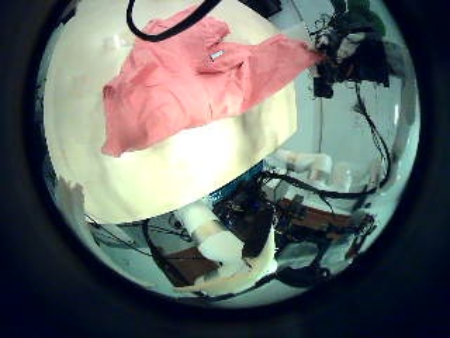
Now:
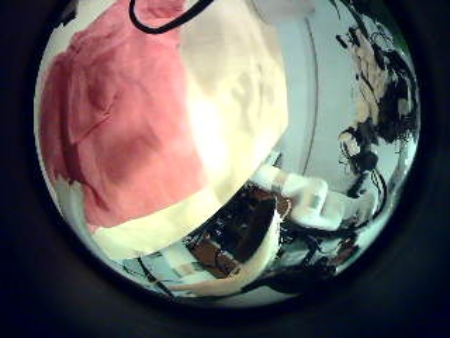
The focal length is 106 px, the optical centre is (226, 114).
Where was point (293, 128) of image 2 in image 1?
[301, 145]
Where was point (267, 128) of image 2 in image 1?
[282, 121]
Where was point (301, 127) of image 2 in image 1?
[309, 143]
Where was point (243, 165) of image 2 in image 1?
[267, 138]
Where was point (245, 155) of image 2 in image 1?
[268, 130]
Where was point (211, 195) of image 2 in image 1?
[247, 147]
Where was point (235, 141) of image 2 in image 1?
[264, 115]
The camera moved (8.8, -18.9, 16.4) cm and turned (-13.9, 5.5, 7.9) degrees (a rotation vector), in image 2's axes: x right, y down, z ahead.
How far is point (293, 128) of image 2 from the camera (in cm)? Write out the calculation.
Same point in image 1: (301, 145)
Lens distortion: too large to triangulate
Estimated depth ≈ 103.5 cm
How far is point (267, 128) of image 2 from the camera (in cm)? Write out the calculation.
Same point in image 1: (282, 121)
Lens distortion: small
Corrected for the turn = (282, 121) rotated by (13.9, -5.5, -7.9) degrees = (269, 88)
Shift in y = 88 - 128 = -40 px
Pixels from centre = 88 - 114 = -26 px
Depth = (focal length × move down - pixels from centre × move ahead) / shift = (106 × (-18.9) - (-26) × 16.4) / (-40) = (-2003.4 - (-426.4)) / (-40) = -1577 / (-40) = 39.4 cm
